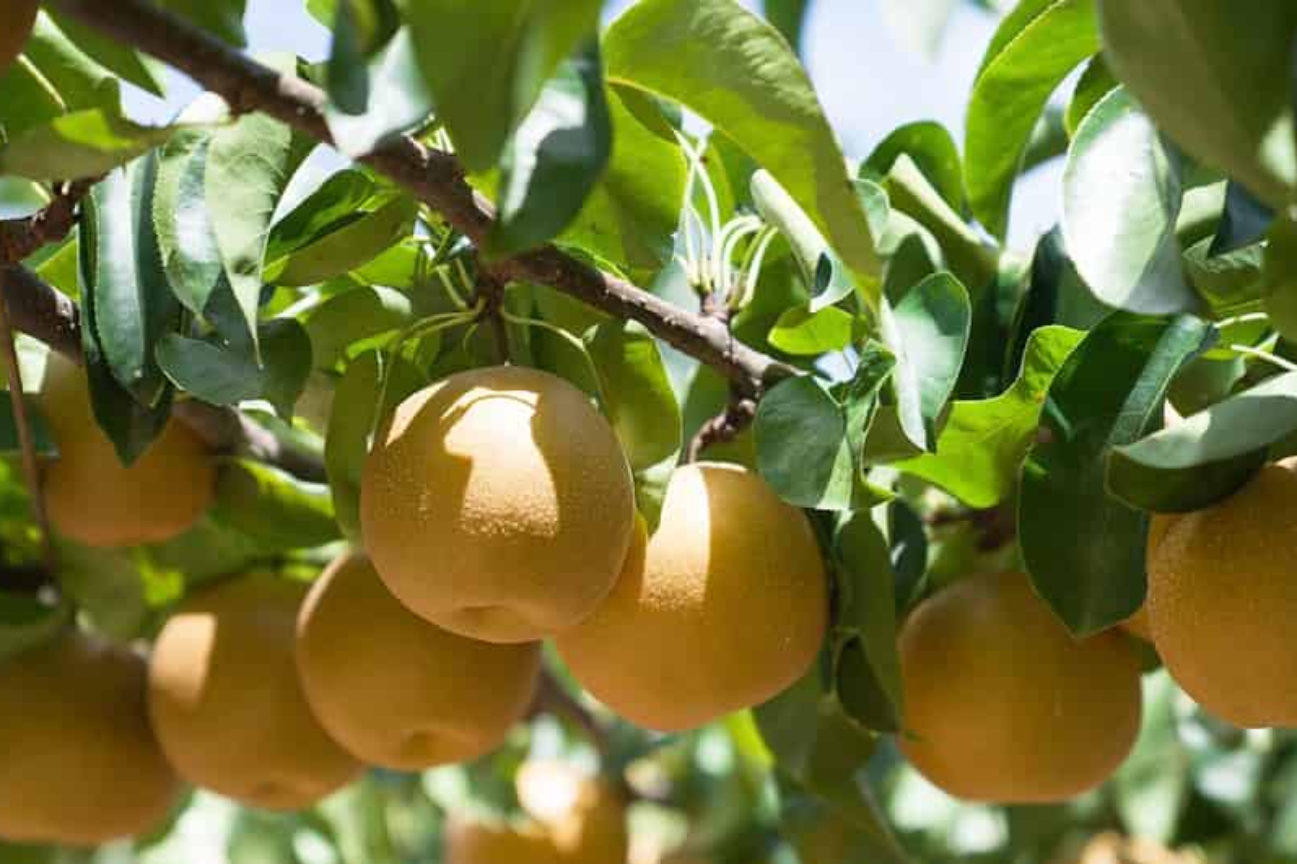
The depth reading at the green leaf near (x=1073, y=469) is 78.3 cm.
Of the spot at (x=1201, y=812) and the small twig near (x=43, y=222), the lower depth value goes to the small twig near (x=43, y=222).
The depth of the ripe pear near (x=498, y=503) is 73.3 cm.
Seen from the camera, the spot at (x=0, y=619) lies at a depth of 102.0 cm.
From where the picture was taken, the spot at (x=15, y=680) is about 98.5 cm away.
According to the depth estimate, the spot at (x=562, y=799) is 145.0 cm from the camera.
